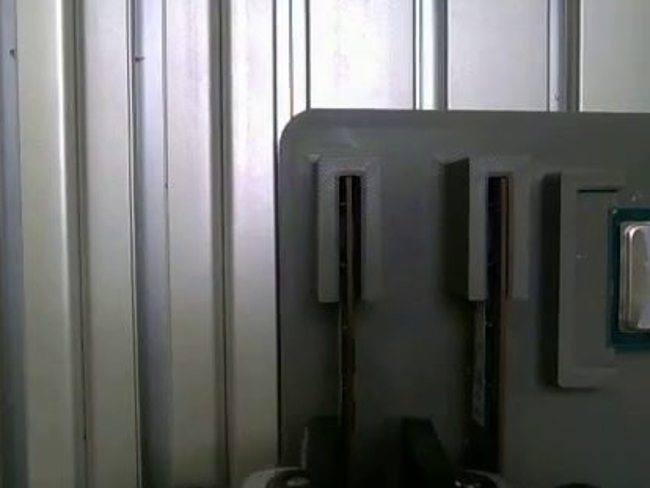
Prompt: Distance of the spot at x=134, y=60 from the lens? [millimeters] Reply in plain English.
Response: Relative to the camera, the spot at x=134, y=60 sits at a depth of 170 mm.

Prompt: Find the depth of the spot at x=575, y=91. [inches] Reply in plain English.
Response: The distance from the camera to the spot at x=575, y=91 is 7.0 in.

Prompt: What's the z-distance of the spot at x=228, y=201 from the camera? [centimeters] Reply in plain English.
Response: The depth of the spot at x=228, y=201 is 17.3 cm.

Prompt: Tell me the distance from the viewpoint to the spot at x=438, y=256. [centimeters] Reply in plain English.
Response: The spot at x=438, y=256 appears at a camera distance of 16.7 cm.

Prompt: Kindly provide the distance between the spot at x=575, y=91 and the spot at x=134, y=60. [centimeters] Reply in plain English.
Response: distance from the spot at x=575, y=91 to the spot at x=134, y=60 is roughly 12.5 cm

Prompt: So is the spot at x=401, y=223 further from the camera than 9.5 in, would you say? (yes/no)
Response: no

